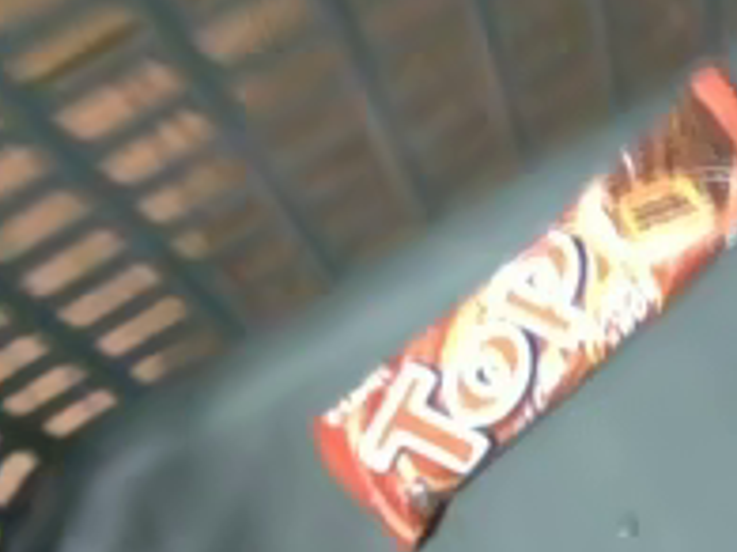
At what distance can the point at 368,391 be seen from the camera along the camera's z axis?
38.7cm

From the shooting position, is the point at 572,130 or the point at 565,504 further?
the point at 572,130

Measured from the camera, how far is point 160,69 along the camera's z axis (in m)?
0.291

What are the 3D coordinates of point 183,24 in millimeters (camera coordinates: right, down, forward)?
(-41, -57, 282)

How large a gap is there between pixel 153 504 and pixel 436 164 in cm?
14.2

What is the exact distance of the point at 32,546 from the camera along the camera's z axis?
15.84 inches

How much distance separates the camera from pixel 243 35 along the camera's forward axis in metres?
0.293

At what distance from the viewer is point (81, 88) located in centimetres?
28.3

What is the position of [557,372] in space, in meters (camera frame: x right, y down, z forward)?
(0.059, 0.030, 0.379)

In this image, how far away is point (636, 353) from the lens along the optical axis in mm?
385

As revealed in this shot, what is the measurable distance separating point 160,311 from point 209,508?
7.0cm

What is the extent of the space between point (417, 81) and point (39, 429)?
159mm

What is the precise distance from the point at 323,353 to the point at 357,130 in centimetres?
9.1

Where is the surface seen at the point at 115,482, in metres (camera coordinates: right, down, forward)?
(-0.080, 0.066, 0.408)

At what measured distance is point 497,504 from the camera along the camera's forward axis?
379 millimetres

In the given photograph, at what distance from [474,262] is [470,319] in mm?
27

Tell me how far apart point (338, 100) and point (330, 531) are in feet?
0.454

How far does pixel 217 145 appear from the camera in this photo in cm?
32.3

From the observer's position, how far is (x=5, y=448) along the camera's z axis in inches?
15.15
